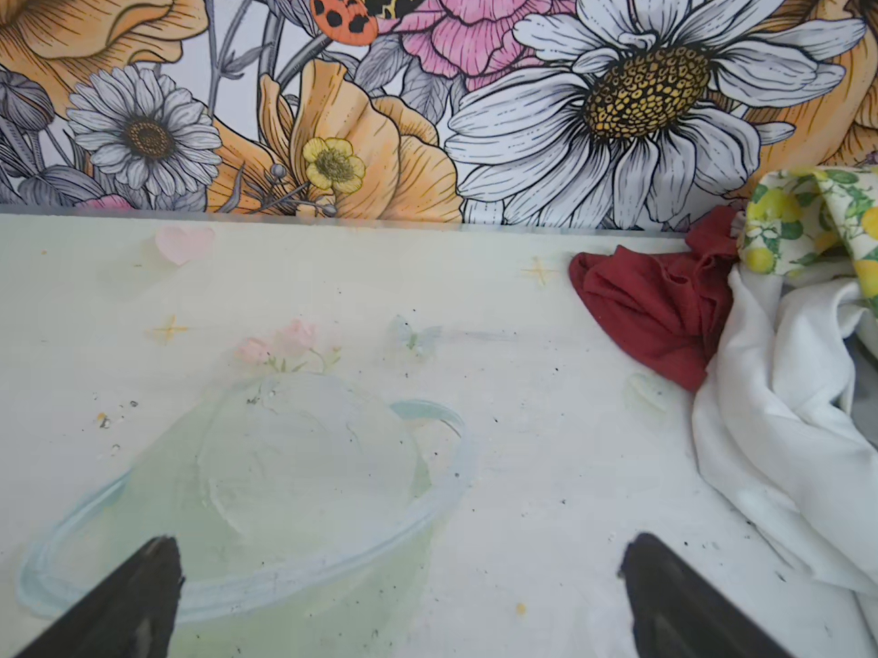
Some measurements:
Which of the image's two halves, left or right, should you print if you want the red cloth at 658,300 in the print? right
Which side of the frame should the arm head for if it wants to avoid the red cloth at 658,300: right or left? left
